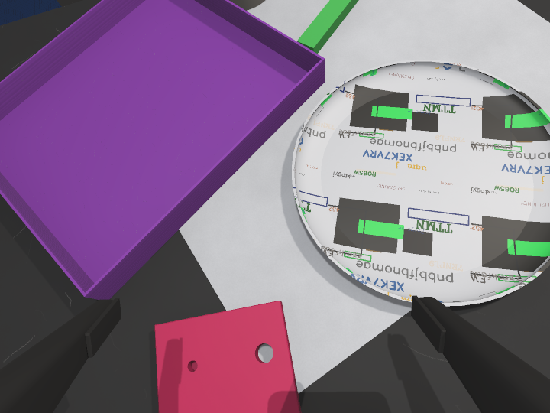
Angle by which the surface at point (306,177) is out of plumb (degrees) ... 70
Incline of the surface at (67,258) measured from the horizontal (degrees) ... 90
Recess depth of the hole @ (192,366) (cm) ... 0.7
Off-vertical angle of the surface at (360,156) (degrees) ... 90
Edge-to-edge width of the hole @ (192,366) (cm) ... 0.6
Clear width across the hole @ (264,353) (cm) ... 1.0
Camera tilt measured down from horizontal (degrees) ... 68
